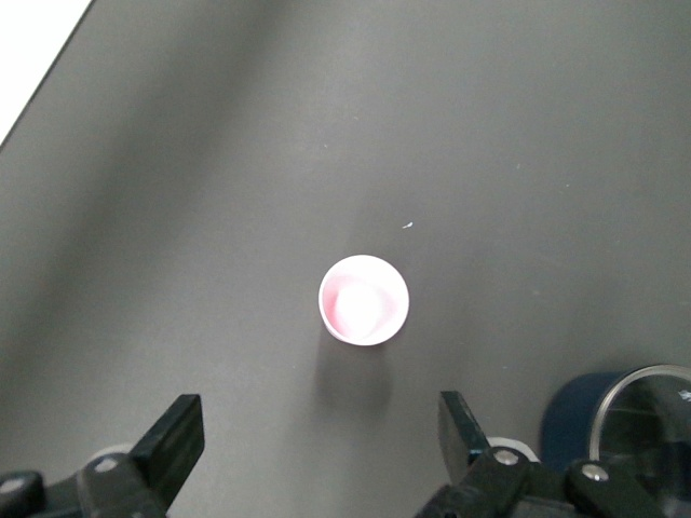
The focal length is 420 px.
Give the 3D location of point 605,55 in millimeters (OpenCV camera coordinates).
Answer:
(355, -288, 574)

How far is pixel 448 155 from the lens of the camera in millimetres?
495

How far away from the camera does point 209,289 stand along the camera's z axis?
41.6 centimetres

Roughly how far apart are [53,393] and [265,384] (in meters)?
0.19

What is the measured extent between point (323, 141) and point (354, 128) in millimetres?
42

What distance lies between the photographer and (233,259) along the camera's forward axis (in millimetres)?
428

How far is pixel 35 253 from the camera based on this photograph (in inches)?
15.88

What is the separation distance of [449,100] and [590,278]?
270mm

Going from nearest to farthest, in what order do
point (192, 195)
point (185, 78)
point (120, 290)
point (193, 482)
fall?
point (193, 482), point (120, 290), point (192, 195), point (185, 78)

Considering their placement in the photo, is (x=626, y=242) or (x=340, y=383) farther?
(x=626, y=242)

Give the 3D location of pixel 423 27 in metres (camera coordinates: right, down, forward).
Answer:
(0.098, -0.309, 0.543)

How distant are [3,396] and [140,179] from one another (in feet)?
0.77

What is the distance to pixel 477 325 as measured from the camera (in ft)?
1.46

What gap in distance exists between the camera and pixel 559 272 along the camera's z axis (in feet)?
1.55

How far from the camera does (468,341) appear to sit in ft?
1.43

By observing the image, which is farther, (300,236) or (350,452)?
(300,236)

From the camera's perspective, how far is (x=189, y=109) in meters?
0.47
